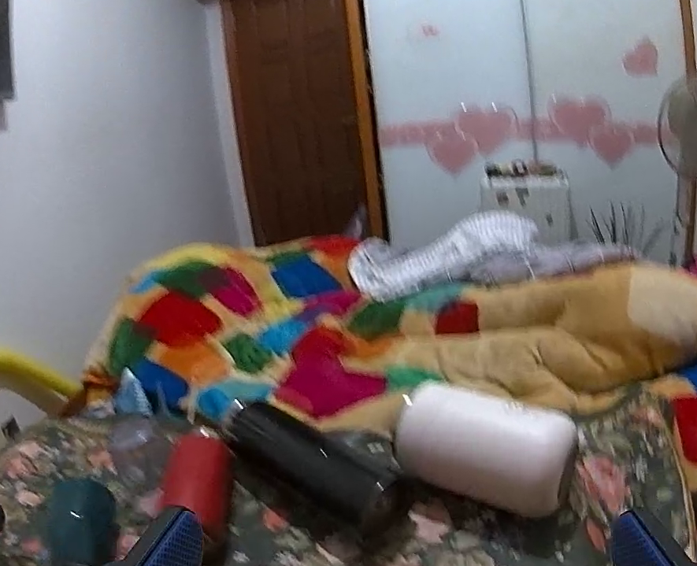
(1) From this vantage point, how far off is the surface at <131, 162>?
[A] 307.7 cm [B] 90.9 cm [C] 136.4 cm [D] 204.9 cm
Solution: D
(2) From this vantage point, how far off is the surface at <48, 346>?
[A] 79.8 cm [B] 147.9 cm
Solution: B
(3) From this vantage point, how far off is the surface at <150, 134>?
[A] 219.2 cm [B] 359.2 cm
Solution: A
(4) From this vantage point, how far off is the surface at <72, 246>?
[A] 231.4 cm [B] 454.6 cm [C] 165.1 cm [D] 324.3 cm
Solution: C
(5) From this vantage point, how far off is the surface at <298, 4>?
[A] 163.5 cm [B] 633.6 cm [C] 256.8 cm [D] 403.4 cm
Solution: C
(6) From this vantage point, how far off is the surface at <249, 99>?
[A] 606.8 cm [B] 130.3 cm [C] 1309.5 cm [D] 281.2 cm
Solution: D
